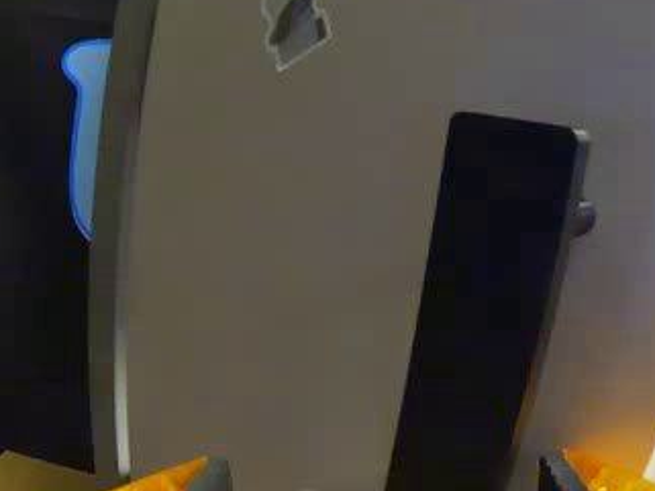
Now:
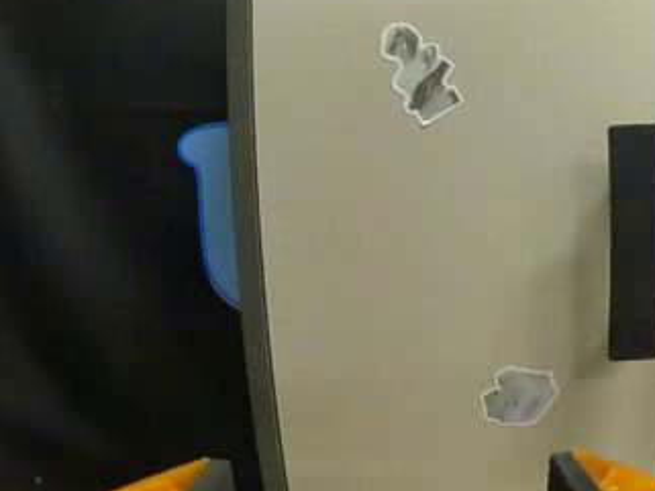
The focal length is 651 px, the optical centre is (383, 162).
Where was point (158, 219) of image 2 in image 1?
[26, 134]
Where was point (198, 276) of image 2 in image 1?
[59, 202]
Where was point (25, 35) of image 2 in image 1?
out of view
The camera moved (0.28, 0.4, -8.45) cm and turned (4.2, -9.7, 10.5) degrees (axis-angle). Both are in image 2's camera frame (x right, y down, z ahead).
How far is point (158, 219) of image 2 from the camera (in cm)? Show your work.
Same point in image 1: (26, 134)
Lens distortion: too large to triangulate
Depth ≈ 79.5 cm
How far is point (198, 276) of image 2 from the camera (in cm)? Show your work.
Same point in image 1: (59, 202)
Lens distortion: too large to triangulate
Depth ≈ 79.2 cm
